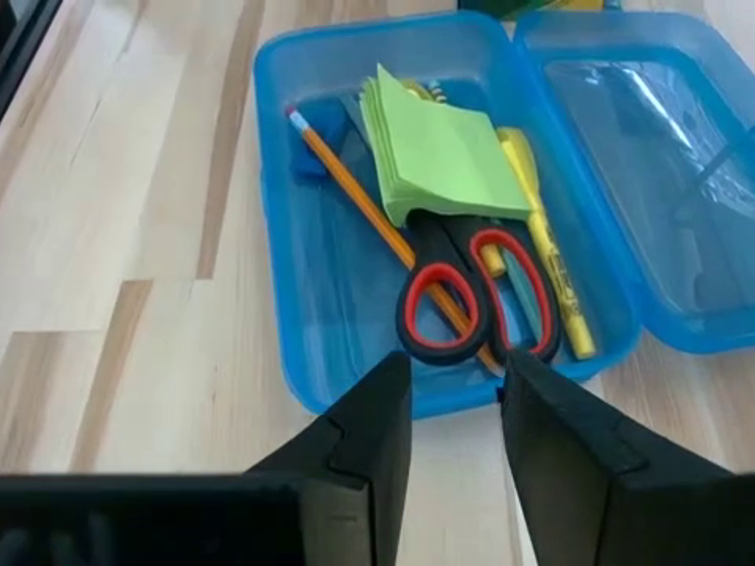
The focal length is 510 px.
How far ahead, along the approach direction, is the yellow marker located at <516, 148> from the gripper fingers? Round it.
7 in
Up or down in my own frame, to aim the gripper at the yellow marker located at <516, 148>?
up
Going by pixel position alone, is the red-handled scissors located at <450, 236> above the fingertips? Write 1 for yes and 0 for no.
1
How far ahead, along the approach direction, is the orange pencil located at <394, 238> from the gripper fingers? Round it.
6 in
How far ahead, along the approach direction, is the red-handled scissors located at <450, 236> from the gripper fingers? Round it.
5 in
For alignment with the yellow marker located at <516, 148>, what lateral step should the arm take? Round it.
2 in right
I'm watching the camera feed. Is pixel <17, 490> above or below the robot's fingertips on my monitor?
below
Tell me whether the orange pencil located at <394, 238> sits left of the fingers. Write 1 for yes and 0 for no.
1
